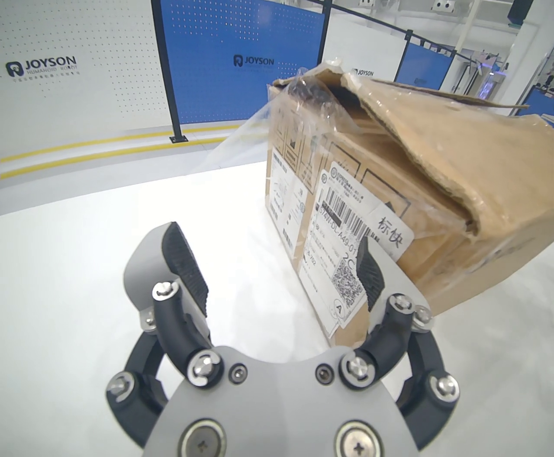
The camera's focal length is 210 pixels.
> Which sits further from the lens, the point at (342,205) or the point at (141,253)?
A) the point at (141,253)
B) the point at (342,205)
B) the point at (342,205)
> depth from camera for the point at (343,141)
A) 25.7 cm
B) 12.0 cm
C) 5.6 cm
B) 12.0 cm
> The point at (105,70) farther than the point at (130,333) by?
A) 178.8 cm
B) 279.7 cm
C) 437.5 cm
D) 114.4 cm
D) 114.4 cm
> Please tell me the depth of the point at (83,262) as seen from the camera.
A) 22.1 cm
B) 39.9 cm
A) 22.1 cm
> What depth would a depth sensor at the camera report for the point at (418,272)?
A) 6.1 cm
B) 9.5 cm
B) 9.5 cm
